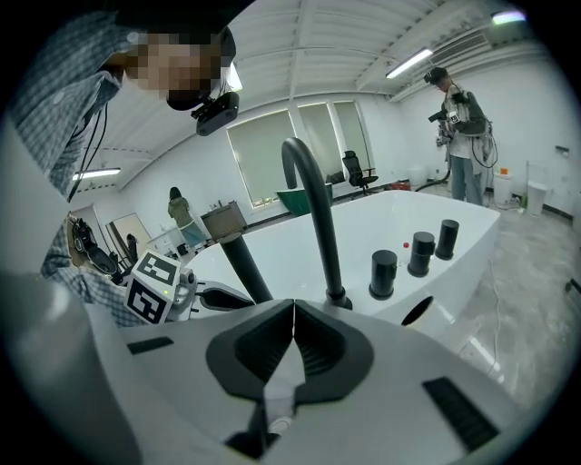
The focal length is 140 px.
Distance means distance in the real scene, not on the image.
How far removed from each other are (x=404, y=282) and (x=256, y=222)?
3506 mm

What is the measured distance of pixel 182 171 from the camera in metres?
2.73

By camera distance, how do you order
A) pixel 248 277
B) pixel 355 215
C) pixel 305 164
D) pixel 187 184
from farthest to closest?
pixel 187 184 → pixel 355 215 → pixel 248 277 → pixel 305 164

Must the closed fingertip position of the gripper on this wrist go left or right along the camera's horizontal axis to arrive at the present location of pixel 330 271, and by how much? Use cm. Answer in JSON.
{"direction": "right", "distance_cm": 5.9}

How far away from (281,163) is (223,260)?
2.94m

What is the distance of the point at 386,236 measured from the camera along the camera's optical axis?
0.89 metres

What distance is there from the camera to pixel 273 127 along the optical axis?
279.2 centimetres

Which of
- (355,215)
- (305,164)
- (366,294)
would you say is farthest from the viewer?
(355,215)

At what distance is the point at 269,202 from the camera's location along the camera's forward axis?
3.42 m

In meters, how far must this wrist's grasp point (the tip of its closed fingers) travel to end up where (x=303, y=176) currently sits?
0.12

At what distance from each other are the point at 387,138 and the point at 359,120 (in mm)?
918

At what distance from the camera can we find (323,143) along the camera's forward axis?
120.31 inches

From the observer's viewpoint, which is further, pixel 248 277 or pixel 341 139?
pixel 341 139

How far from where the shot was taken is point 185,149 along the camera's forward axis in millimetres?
2565

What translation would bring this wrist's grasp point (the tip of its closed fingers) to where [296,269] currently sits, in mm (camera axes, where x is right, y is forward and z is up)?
(24, 805, -204)

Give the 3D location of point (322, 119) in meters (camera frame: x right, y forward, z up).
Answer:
(0.725, 2.829, 2.835)

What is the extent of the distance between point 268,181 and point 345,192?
2013 mm

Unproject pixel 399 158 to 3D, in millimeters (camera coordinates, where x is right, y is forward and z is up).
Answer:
(3100, 3109, 2147)

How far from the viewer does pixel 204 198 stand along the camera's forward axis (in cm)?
306.7

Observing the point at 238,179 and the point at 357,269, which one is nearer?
the point at 357,269

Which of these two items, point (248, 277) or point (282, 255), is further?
point (282, 255)

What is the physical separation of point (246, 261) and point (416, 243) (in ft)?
0.99

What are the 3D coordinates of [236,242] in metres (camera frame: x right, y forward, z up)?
(-0.068, 0.153, -0.013)

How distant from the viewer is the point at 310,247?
35.32 inches

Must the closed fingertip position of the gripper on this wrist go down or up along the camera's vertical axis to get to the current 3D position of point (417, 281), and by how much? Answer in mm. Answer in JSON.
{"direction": "down", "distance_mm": 48}

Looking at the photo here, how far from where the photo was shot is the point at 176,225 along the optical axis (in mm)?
3136

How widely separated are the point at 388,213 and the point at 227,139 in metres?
3.58
